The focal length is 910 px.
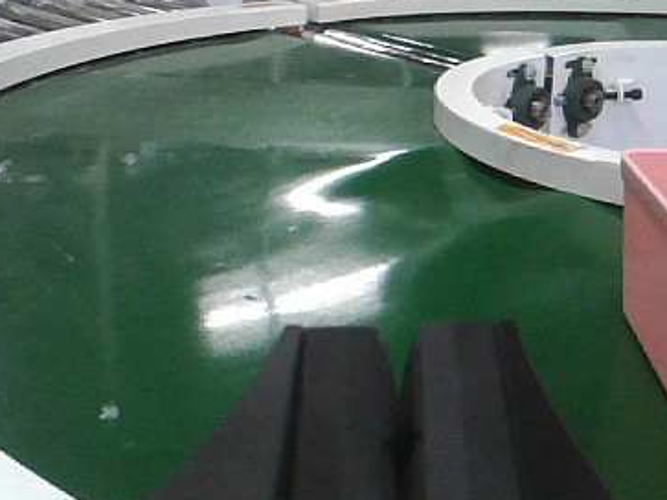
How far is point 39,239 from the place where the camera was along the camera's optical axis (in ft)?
2.07

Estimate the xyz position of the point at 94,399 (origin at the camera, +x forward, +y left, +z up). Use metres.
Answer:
(0.457, 0.113, -0.070)

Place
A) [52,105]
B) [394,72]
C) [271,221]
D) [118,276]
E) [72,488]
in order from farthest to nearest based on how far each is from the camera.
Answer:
[394,72] > [52,105] > [271,221] > [118,276] > [72,488]

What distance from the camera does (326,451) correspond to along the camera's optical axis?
95mm

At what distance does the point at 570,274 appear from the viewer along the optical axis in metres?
0.58

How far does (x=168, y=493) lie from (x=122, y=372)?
15.84 inches

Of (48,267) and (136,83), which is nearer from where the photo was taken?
(48,267)

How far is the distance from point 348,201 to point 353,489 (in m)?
0.62

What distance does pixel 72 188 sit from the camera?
2.373 feet

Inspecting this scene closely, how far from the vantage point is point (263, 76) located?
1.08 m

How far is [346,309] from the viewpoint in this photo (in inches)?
21.34

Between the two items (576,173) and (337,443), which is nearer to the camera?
(337,443)

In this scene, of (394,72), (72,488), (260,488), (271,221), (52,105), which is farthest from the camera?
(394,72)

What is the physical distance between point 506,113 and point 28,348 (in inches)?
24.97

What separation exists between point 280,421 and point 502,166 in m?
0.67

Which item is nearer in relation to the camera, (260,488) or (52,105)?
(260,488)

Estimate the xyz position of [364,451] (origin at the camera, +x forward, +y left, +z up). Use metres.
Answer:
(0.096, -0.003, -0.020)

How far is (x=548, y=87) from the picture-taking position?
105.4 centimetres

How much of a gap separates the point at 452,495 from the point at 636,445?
362 millimetres

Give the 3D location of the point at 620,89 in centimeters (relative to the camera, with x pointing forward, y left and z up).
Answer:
(110.3, -35.7, 19.9)

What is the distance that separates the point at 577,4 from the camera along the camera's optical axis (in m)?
1.53

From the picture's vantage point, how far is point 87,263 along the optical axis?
59.8 cm
